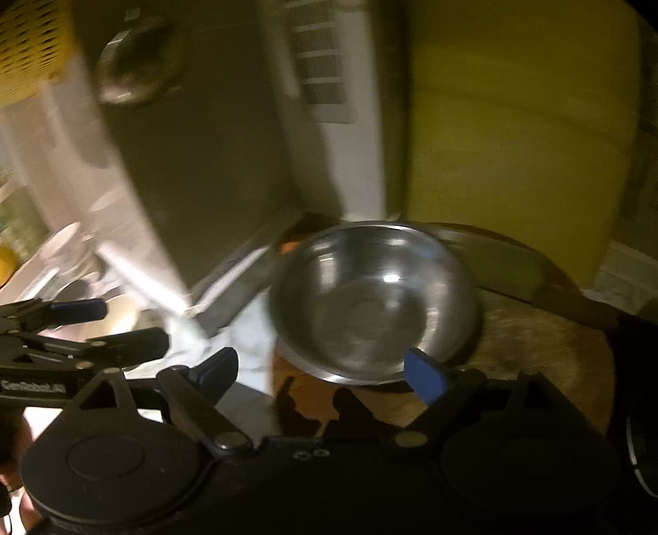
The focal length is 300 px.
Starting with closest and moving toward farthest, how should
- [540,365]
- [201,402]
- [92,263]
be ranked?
[201,402] → [540,365] → [92,263]

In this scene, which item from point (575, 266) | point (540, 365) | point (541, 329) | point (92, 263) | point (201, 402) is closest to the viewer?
point (201, 402)

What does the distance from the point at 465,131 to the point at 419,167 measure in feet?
0.301

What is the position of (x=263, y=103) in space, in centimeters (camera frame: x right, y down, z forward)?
(-7.8, -23.2, 34.9)

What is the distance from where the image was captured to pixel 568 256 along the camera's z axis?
0.342m

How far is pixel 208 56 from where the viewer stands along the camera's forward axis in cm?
25.0

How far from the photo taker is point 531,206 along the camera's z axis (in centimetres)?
34.2

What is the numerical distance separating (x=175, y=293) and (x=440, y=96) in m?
0.435

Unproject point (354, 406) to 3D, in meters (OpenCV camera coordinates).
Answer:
(0.026, 0.104, 0.237)

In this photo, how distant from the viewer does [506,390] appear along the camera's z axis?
7.4cm

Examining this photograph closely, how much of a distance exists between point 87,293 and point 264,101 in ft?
1.338

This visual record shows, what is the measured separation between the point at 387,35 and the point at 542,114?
211mm

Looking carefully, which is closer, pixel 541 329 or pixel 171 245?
pixel 541 329

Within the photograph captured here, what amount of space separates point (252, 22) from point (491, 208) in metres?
0.408

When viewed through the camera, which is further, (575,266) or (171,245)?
(575,266)

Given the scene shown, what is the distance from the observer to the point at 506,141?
0.313 metres

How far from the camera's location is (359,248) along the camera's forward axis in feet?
1.051

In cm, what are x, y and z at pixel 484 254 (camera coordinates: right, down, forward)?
(19.8, -3.2, 34.0)

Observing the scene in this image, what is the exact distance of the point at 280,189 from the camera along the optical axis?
440mm

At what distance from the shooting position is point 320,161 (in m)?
0.410

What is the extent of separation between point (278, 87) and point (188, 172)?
0.579 ft

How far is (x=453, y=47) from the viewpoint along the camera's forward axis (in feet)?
0.894
